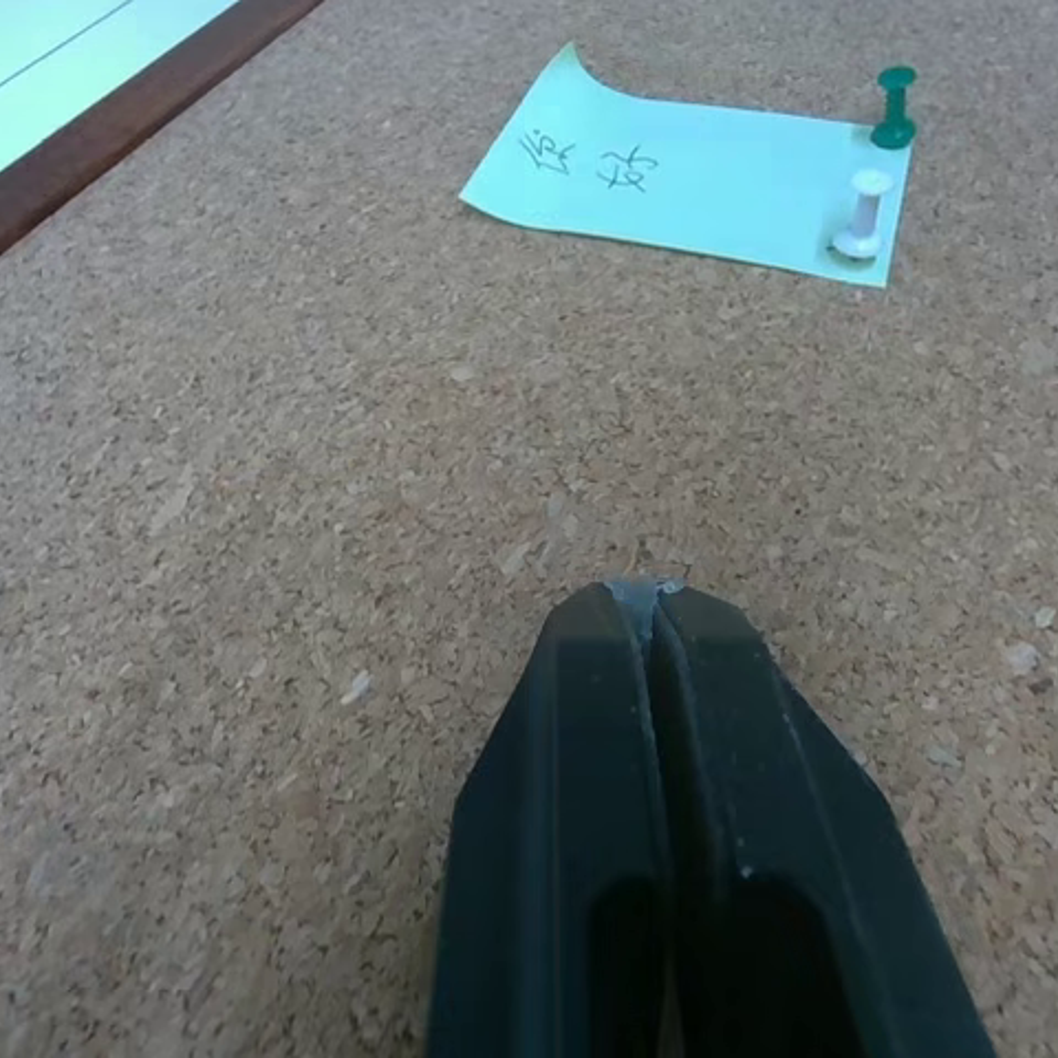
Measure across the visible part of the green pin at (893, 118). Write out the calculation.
True span ≈ 1.4 cm
Opposite edges: (893, 67), (893, 148)
Span in the image = 148 − 67 = 81 px
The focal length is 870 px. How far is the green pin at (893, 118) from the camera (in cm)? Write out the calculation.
Depth = focal length × true span ÷ span in the image = 870 × 1.4 ÷ 81 = 15.0 cm
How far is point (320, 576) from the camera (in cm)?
11.3
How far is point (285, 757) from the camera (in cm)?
9.9
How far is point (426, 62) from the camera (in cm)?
19.7
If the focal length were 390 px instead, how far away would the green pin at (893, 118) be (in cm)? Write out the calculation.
Depth = focal length × true span ÷ span in the image = 390 × 1.4 ÷ 81 = 6.7 cm
